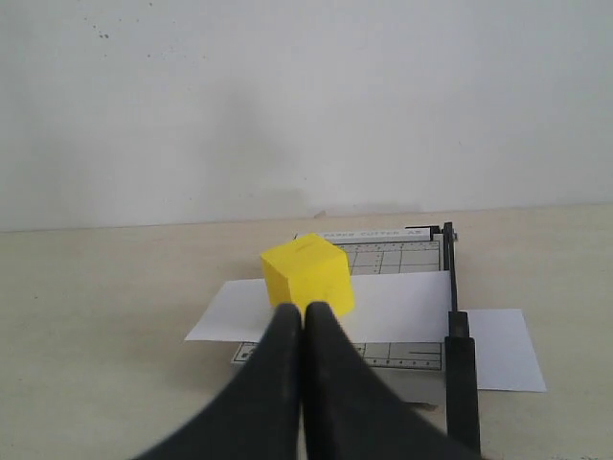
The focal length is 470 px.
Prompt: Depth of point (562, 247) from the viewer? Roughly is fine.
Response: Approximately 55 cm.

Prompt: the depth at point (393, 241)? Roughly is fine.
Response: Depth: 56 cm.

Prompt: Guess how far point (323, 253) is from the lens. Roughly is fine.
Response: The depth is 43 cm.

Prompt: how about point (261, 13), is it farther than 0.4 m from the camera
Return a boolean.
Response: True

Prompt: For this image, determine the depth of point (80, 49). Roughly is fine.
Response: Approximately 72 cm.

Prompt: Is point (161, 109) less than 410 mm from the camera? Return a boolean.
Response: False

